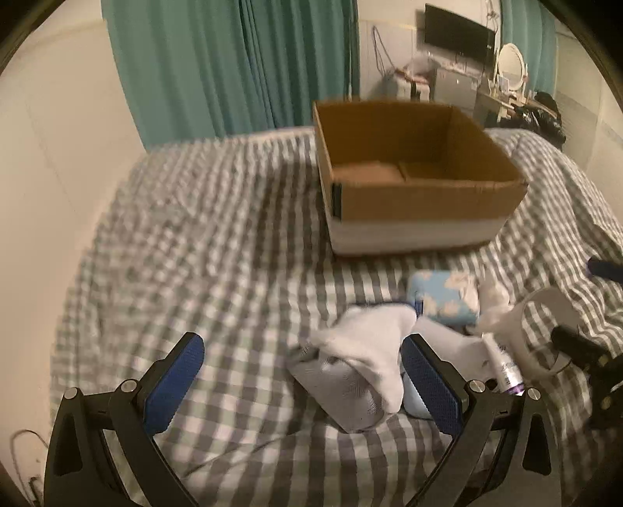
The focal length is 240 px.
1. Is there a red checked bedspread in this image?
No.
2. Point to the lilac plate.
Can't see any lilac plate.
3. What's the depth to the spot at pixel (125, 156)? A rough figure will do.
0.49 meters.
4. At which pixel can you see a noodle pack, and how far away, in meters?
No noodle pack in this image.
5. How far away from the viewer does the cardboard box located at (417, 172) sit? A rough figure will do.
0.31 meters.
